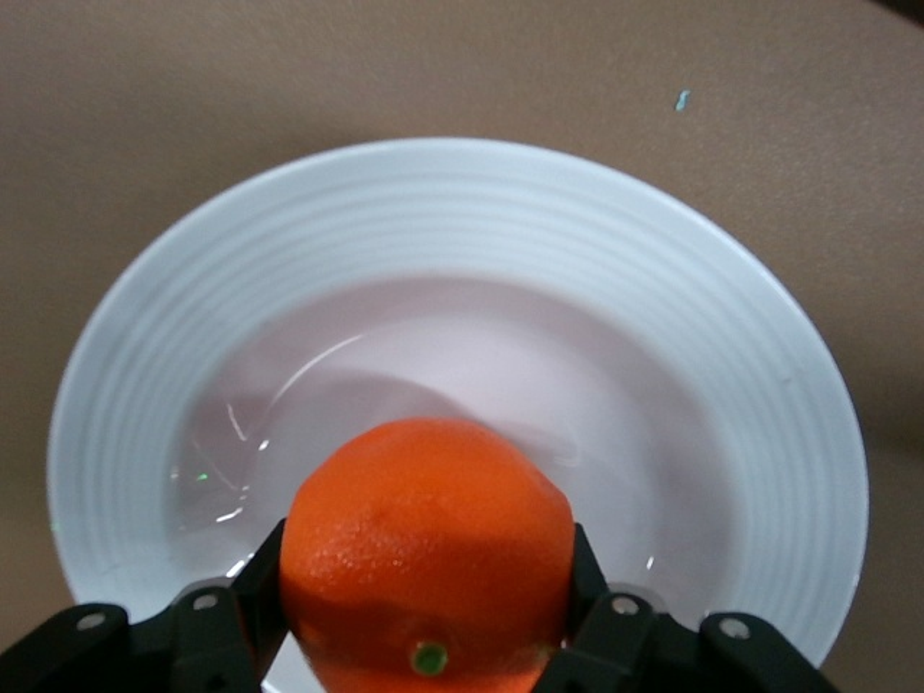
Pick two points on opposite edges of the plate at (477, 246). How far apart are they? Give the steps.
True size ≈ 19.6 cm
Edge pixels: (68, 364), (855, 415)
Size in the image = √((855 - 68)² + (415 - 364)²) = 789 px
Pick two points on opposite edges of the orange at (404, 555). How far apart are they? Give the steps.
True size ≈ 6.3 cm
Edge pixels: (280, 555), (572, 555)
Size in the image = 572 - 280 = 292 px
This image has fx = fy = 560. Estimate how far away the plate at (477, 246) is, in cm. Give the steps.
Distance = focal length × true size / size in the image = 560 × 19.6 / 789 = 13.9 cm
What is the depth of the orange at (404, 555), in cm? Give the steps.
Distance = focal length × true size / size in the image = 560 × 6.3 / 292 = 12.1 cm
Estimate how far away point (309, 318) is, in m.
0.154
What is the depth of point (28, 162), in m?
0.155
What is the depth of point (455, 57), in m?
0.141
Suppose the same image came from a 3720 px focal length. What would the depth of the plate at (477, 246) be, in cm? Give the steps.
Distance = focal length × true size / size in the image = 3720 × 19.6 / 789 = 92.4 cm
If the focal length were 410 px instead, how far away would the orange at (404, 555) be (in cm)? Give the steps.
Distance = focal length × true size / size in the image = 410 × 6.3 / 292 = 8.8 cm
